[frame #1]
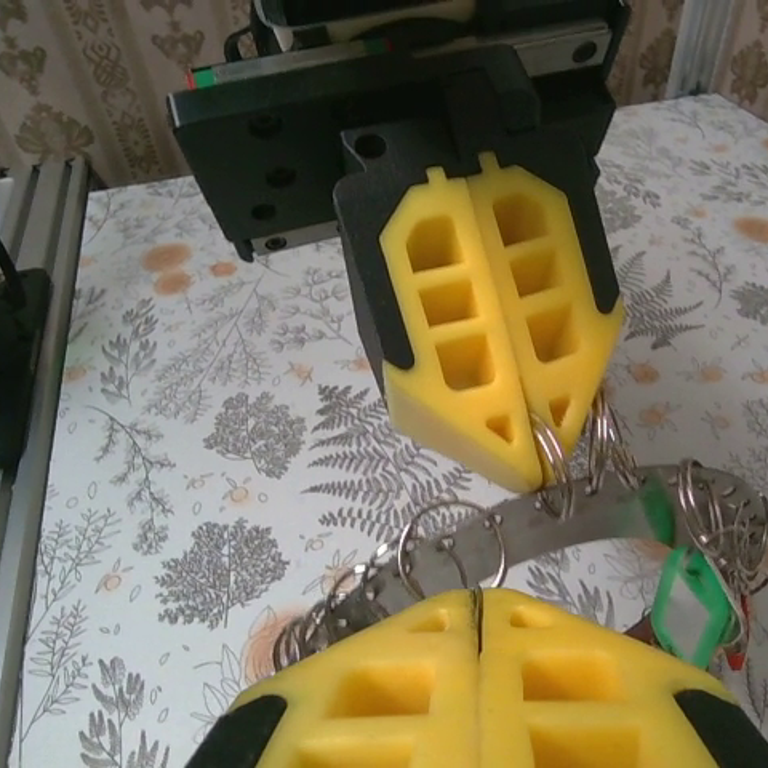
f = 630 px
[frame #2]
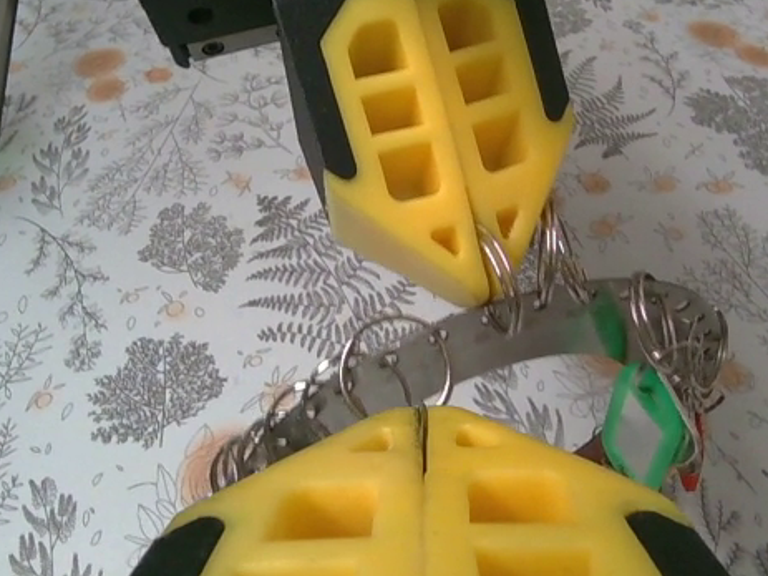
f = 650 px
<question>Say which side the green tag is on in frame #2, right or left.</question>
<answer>Right.</answer>
